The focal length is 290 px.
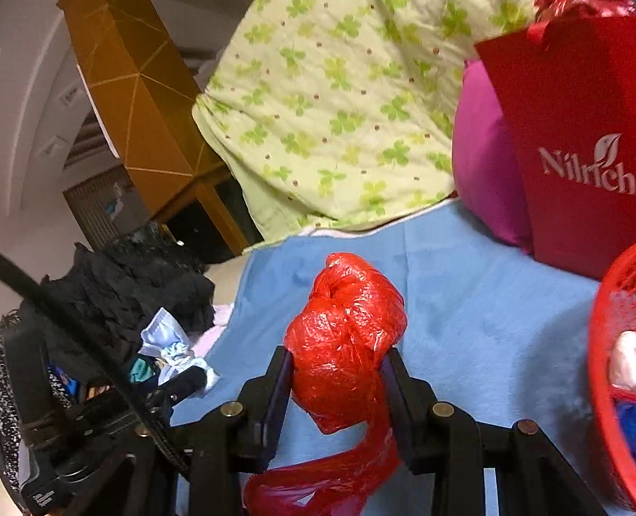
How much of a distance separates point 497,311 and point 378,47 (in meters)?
0.948

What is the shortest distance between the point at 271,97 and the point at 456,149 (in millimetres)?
791

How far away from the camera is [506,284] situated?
35.7cm

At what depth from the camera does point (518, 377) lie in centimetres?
23.4

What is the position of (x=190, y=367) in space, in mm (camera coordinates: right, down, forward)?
(-100, 83, 198)

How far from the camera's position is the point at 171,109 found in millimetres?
1030

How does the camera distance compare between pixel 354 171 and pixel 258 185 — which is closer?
pixel 354 171

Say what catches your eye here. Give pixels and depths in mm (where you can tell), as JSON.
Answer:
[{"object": "knotted red plastic bag", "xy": [344, 336], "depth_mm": 116}, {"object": "red mesh basket", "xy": [612, 320]}]

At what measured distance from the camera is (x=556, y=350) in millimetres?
226

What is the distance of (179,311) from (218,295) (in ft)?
0.678

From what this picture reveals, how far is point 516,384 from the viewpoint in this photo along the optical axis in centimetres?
22.9

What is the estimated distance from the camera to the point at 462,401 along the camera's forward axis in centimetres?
25.2

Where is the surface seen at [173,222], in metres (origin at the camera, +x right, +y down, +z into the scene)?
(-0.673, -0.173, 1.223)

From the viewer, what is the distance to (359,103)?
933 millimetres

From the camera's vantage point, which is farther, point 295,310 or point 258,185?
point 258,185

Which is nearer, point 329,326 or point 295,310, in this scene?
point 329,326

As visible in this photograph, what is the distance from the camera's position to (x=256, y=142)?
108.9cm

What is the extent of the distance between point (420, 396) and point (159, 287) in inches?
34.44
